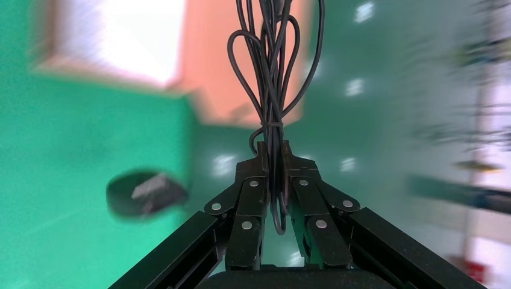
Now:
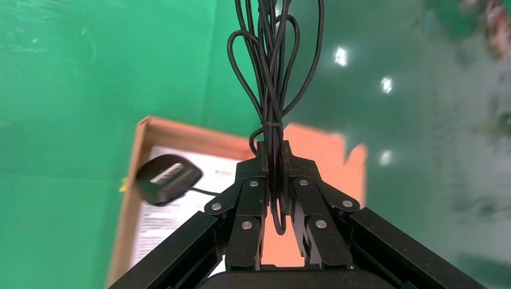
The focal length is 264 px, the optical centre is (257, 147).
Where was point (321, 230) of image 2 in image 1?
on the gripper
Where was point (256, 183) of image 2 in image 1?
on the gripper
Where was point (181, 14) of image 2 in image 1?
out of view
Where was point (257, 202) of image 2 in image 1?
on the gripper
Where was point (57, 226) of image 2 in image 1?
out of view
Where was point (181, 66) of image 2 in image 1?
out of view
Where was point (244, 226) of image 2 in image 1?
on the gripper
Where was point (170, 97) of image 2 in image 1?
out of view
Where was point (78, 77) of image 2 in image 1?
out of view
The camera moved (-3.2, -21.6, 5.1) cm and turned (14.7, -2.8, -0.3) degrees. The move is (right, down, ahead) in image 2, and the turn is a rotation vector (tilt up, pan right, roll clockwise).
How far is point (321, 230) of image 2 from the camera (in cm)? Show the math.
Match in image 1: it moves with the camera, so can't triangulate
Estimated depth ≈ 8.5 cm
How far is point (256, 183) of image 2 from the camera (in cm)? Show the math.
Match in image 1: it moves with the camera, so can't triangulate
Estimated depth ≈ 11.6 cm
